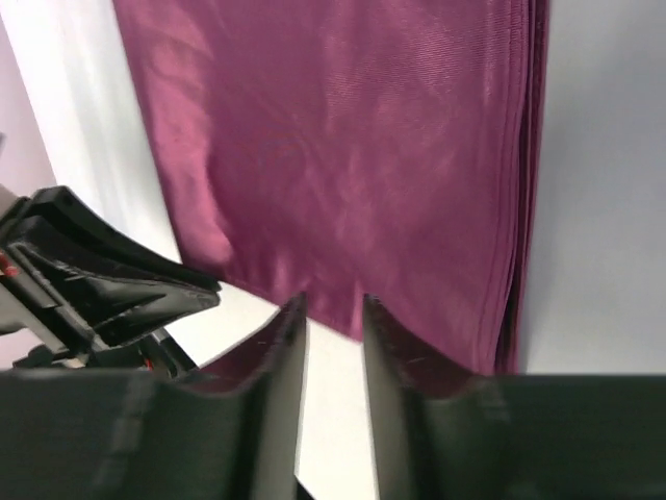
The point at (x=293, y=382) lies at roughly 8 centimeters from the camera.
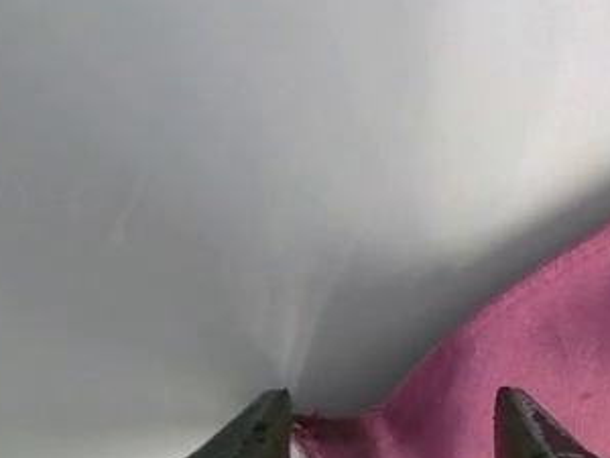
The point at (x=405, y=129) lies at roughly 14 centimeters from the camera.
